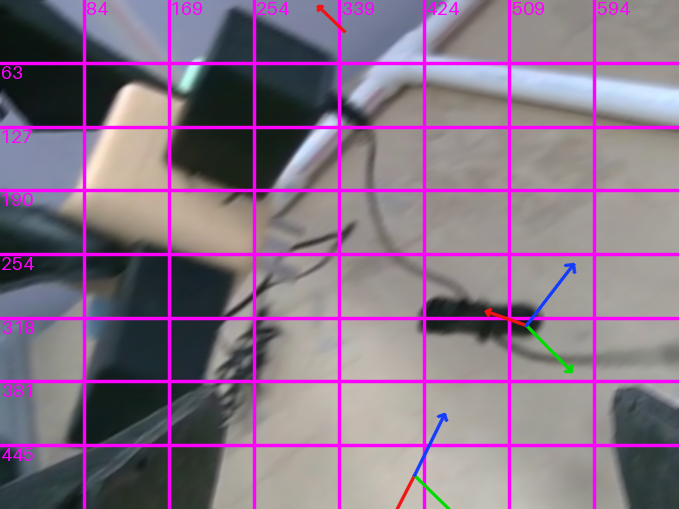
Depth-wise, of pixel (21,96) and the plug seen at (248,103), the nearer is the plug seen at (248,103).
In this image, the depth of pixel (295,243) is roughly 63.8cm.
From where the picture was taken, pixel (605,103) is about 49.9cm away.
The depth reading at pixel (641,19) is 57.9cm.
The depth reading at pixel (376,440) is 44.4cm.
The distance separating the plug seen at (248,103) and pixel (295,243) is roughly 42.5cm.
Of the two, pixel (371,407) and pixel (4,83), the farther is pixel (371,407).
